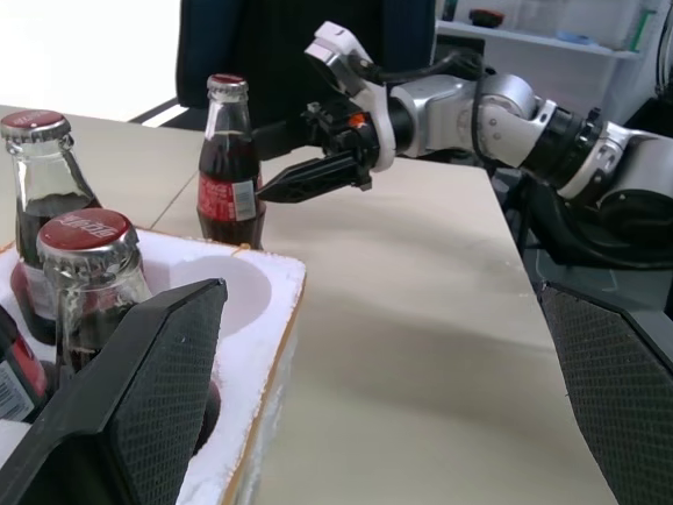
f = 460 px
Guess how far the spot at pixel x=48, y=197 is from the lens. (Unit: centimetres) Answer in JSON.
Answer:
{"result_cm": 23.2}
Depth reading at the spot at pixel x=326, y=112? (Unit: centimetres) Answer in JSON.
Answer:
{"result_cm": 37.1}
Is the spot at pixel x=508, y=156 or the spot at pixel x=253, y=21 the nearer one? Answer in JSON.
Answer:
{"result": "spot at pixel x=508, y=156"}
